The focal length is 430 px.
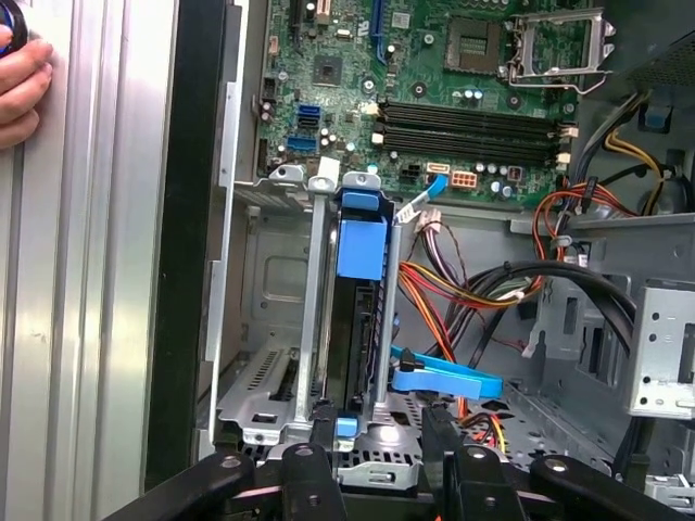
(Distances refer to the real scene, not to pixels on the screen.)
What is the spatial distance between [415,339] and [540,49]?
0.818ft

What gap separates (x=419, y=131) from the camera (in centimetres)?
32.8

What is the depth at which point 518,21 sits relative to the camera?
0.33 meters

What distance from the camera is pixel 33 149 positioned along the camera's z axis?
0.35 meters

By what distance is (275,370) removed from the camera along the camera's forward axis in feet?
0.94

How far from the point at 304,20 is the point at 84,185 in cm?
22.1

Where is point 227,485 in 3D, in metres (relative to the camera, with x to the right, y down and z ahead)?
(-0.026, 0.048, 0.092)

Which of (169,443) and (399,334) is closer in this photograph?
(169,443)

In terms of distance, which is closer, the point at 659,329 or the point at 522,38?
the point at 659,329

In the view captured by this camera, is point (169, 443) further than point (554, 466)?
Yes

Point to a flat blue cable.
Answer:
[445,378]

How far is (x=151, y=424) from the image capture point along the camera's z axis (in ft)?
0.60

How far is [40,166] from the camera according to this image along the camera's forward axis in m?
0.35

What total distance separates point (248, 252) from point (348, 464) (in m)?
0.20

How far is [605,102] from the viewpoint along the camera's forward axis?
0.35 m

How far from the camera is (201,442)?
19.1 cm

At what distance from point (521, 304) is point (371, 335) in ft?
0.66

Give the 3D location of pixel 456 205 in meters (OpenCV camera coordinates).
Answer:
(0.089, -0.049, 0.350)

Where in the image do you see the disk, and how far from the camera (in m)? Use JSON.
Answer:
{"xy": [358, 250], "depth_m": 0.198}
